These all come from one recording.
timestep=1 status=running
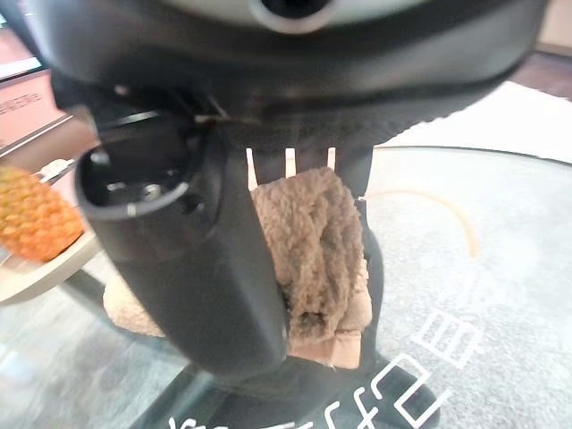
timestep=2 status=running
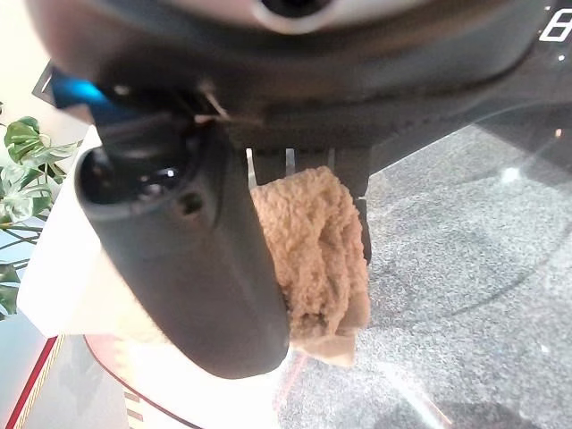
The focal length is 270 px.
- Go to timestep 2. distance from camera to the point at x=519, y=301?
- 13.8 inches, roughly.
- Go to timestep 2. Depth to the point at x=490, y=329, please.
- Estimated at 14.1 inches.
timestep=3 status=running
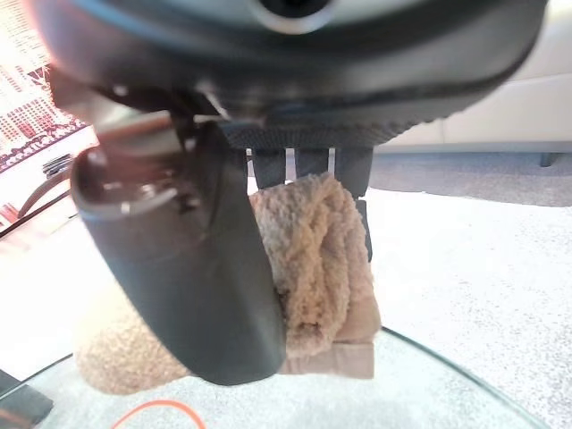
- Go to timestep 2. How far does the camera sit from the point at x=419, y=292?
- Depth: 16.9 inches.
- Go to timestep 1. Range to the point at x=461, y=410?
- Close to 4.2 inches.
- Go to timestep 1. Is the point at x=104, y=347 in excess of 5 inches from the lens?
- Yes
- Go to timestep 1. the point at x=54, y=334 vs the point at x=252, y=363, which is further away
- The point at x=54, y=334 sits farther back.
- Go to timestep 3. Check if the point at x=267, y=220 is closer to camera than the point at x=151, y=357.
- Yes
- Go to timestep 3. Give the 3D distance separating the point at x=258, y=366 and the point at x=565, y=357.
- Looks like 19.3 inches.
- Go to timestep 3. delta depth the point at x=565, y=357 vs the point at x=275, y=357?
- Around 10.8 inches, I think.
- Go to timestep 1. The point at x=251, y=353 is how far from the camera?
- I'd estimate 2.8 inches.
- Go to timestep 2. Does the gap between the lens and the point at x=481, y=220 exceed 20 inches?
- No
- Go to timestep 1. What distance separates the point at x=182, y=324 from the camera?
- 2.4 inches or so.
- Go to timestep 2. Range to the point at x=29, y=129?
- Looks like 38.1 inches.
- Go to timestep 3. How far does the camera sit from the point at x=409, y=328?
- The camera is 18.7 inches from the point at x=409, y=328.
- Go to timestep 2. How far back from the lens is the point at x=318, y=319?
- The depth is 3.3 inches.
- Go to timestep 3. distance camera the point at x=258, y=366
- Depth: 2.9 inches.
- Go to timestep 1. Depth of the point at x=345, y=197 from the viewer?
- Roughly 3.3 inches.
